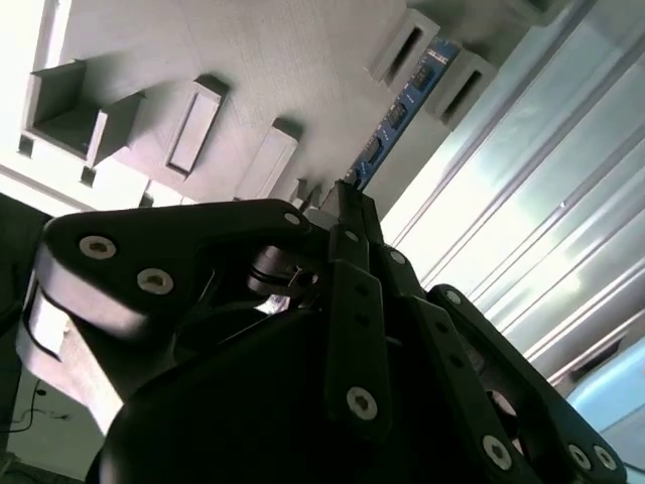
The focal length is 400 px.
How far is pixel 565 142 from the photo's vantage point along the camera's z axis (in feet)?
0.77

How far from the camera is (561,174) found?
0.24 meters

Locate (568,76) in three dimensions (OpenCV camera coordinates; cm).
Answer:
(13.5, -8.9, 21.5)

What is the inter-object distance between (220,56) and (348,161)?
9.1 cm

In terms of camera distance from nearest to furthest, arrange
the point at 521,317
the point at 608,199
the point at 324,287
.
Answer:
the point at 324,287 < the point at 608,199 < the point at 521,317

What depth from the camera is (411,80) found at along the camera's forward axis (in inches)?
6.41

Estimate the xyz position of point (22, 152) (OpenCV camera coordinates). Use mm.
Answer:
(-192, -55, 254)

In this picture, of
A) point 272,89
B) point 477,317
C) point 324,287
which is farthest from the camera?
point 272,89

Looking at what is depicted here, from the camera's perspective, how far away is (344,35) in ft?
0.67

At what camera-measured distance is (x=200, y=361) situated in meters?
0.07

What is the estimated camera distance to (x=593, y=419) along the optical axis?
11.94 inches

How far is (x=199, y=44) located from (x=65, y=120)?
85mm

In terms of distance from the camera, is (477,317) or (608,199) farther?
(608,199)

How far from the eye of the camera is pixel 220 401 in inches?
2.49

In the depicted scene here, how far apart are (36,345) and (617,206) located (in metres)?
0.31

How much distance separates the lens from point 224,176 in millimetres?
249

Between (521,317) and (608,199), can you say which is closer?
(608,199)

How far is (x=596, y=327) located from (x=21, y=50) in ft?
1.41

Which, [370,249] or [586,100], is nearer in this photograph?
[370,249]

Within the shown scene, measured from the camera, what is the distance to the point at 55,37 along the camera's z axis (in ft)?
0.71

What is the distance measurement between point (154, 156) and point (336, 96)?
0.12m

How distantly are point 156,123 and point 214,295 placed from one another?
16.6 cm

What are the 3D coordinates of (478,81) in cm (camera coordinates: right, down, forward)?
(7.6, -7.6, 19.2)
